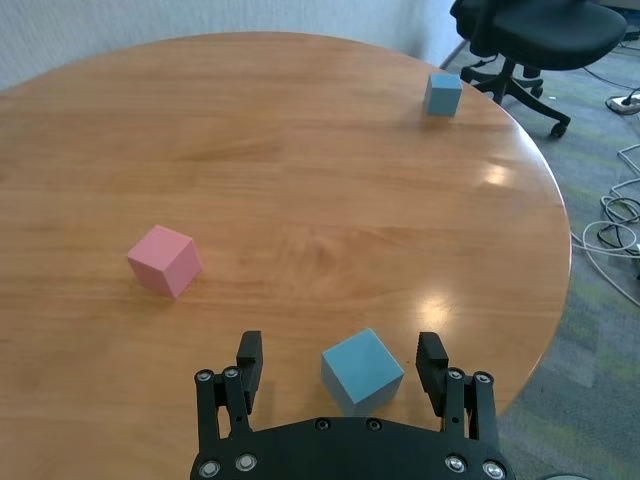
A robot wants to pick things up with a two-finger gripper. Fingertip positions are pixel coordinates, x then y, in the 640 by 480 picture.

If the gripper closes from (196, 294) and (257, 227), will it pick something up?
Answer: No

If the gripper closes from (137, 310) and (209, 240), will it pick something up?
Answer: Yes

